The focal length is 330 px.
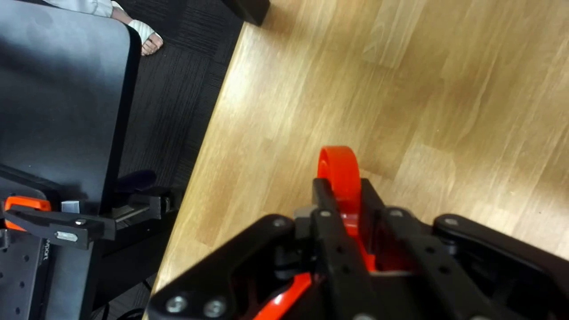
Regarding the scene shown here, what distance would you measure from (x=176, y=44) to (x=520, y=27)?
3.249ft

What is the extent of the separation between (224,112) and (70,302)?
0.22 metres

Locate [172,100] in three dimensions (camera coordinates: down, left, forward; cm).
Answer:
(-19.4, 35.7, 103.9)

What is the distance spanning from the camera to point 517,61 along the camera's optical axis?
0.667 ft

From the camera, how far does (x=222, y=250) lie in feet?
0.34

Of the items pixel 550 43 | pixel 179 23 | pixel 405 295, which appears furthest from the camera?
pixel 179 23

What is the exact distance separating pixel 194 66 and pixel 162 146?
28.1 centimetres

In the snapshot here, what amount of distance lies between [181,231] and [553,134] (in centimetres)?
26.9

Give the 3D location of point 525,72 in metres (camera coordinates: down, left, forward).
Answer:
(-0.056, -0.150, 0.203)

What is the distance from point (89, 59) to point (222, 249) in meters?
0.25

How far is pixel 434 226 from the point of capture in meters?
0.12

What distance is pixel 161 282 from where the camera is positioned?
0.905 feet

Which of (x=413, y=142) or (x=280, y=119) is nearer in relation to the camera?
(x=413, y=142)

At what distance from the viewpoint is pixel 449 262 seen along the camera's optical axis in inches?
3.65

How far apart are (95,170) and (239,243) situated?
0.741 ft

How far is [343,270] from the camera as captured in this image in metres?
0.09

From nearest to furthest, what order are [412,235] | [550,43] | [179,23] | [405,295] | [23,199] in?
[405,295], [412,235], [550,43], [23,199], [179,23]

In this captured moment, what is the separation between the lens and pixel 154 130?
1064mm

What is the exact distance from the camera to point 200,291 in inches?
3.41

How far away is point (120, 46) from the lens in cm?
26.5

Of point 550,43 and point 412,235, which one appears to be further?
point 550,43

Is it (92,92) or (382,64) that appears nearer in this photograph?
(382,64)

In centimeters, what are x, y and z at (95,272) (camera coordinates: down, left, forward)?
(10.1, 17.1, 29.6)
